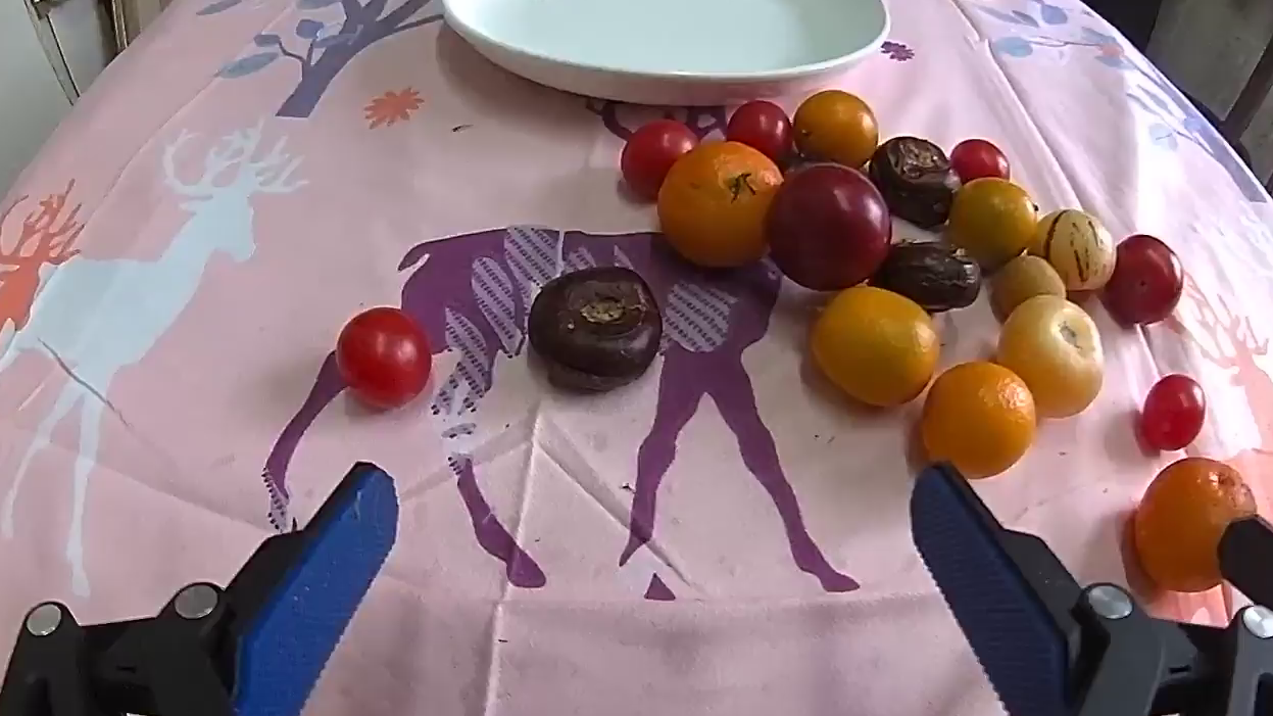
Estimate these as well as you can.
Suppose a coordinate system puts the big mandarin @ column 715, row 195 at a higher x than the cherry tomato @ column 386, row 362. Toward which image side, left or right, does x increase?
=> right
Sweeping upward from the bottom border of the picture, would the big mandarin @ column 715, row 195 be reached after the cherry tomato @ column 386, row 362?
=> yes
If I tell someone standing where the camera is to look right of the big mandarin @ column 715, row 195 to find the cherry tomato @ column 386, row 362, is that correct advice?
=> no
